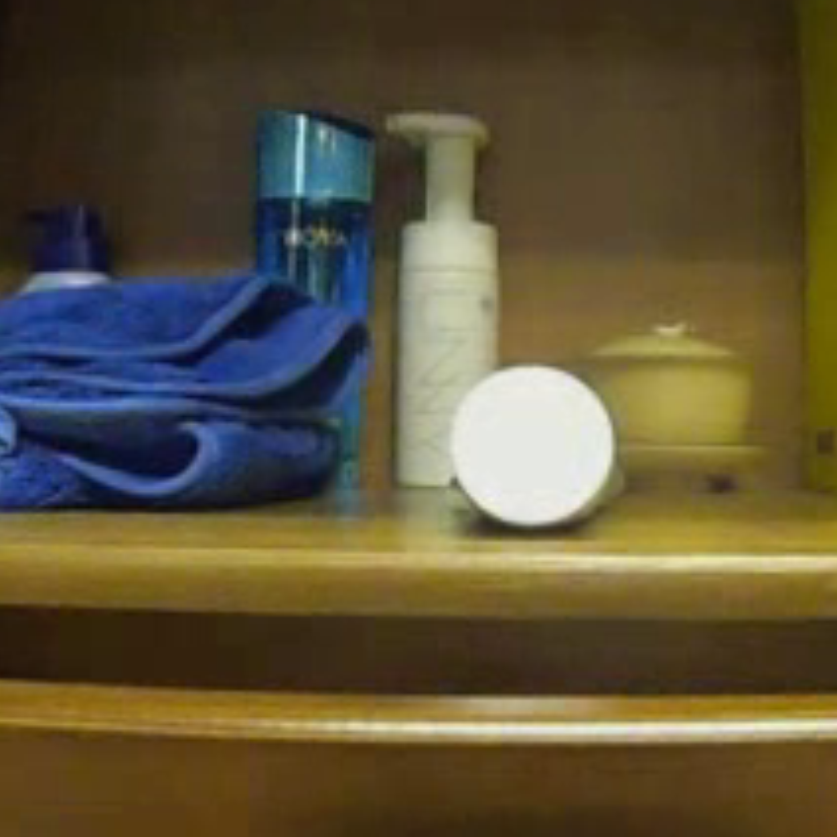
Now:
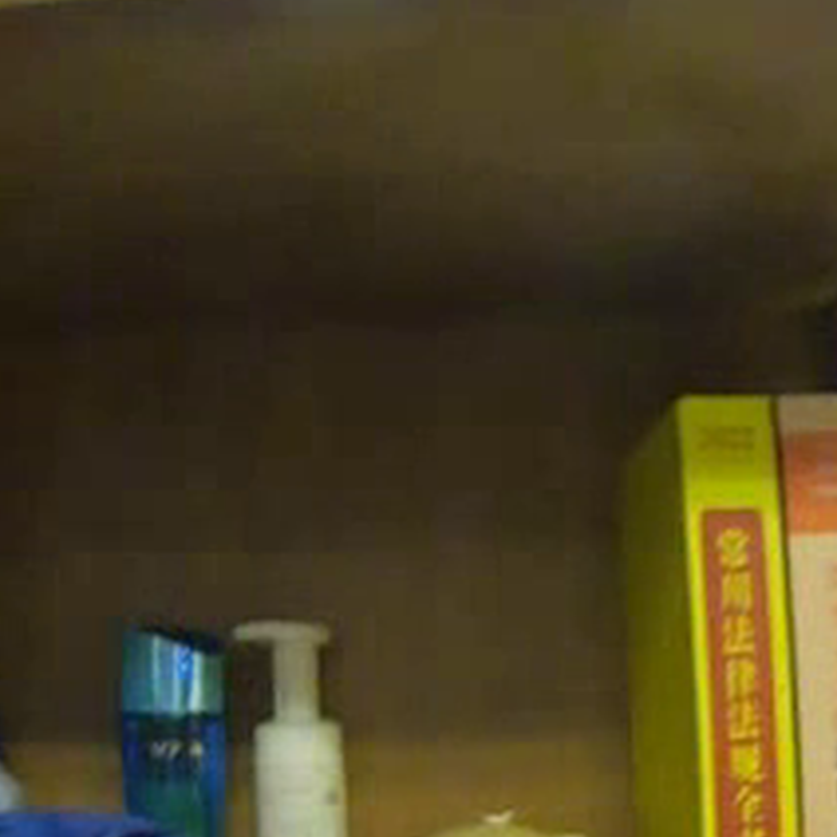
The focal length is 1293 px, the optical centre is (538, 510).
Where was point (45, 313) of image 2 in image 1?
out of view
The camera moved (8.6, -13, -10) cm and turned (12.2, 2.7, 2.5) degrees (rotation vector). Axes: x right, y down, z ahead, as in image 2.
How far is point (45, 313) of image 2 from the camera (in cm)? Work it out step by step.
Match in image 1: out of view, so can't triangulate
Depth by eye ~ 69.1 cm
